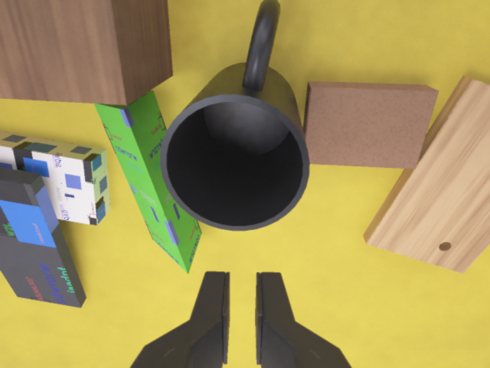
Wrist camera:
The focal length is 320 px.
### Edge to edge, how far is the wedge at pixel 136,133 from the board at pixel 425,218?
~0.14 meters

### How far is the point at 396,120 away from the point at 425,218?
~0.09 meters

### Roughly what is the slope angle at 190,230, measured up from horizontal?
~90°

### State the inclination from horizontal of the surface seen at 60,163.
~0°

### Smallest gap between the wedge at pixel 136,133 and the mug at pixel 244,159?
~0.03 meters

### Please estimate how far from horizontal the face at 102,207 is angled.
~90°

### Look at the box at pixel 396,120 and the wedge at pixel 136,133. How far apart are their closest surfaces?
~0.09 meters

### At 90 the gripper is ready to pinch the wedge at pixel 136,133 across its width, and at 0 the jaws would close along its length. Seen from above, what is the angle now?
~77°

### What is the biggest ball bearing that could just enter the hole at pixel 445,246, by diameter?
~0.01 meters

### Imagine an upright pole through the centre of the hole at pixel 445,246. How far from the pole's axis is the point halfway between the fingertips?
~0.17 meters

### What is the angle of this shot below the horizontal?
~61°

